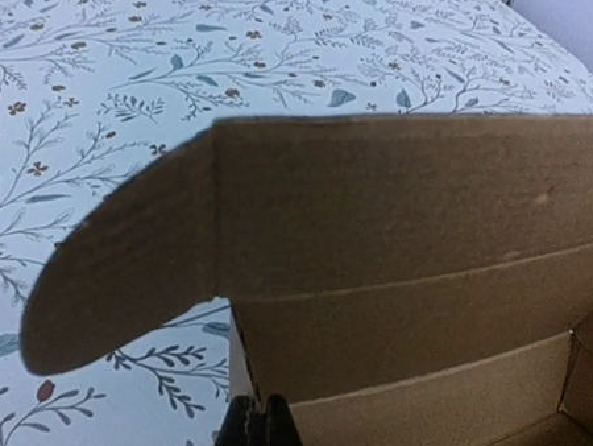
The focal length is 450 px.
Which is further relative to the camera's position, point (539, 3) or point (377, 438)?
point (539, 3)

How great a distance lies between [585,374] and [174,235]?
0.213 m

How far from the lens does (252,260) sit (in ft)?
0.256

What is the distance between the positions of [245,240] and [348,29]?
0.446 m

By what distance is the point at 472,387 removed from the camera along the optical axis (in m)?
0.175

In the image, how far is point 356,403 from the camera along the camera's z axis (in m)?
0.167

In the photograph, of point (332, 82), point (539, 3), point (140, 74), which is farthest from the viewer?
point (539, 3)

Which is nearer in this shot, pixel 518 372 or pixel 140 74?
pixel 518 372

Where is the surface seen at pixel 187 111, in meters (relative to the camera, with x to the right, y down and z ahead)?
(-0.081, -0.083, 0.320)

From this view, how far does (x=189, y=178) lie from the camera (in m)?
0.060

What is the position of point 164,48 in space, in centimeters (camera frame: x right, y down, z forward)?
(-12.0, -15.9, 37.7)

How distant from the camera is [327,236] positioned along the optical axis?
0.079 metres

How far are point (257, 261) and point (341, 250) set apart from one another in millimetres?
16

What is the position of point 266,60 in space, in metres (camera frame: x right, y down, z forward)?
(-0.026, -0.146, 0.386)

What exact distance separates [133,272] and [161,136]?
250mm

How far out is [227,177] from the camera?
2.44 inches

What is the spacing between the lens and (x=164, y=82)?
0.341 m

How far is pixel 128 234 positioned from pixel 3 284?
0.196m

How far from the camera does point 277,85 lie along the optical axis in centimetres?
36.1

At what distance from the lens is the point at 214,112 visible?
0.325 meters

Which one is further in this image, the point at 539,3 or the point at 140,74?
the point at 539,3

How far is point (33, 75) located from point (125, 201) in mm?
355

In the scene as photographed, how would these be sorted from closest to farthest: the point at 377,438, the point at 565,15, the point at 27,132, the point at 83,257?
the point at 83,257
the point at 377,438
the point at 27,132
the point at 565,15
